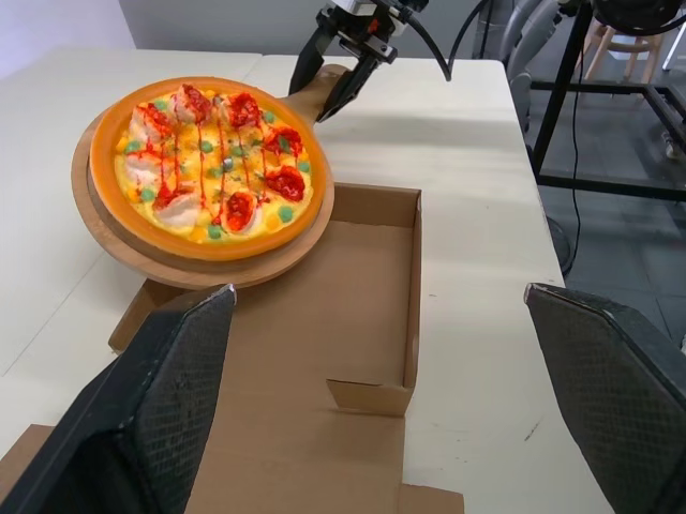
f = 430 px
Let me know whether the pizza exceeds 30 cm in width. Nope.
